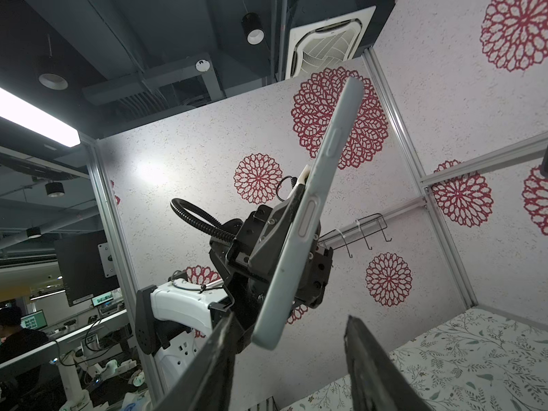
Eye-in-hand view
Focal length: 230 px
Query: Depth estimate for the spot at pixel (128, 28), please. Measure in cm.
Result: 246.4 centimeters
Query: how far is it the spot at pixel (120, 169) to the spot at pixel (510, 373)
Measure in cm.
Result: 115.3 centimeters
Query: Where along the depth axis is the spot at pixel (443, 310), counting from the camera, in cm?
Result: 76.8 centimeters
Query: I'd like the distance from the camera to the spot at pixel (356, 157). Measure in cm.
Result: 82.7 centimeters
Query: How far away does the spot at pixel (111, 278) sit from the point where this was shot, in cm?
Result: 86.0 centimeters
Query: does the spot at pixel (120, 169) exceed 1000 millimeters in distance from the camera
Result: No
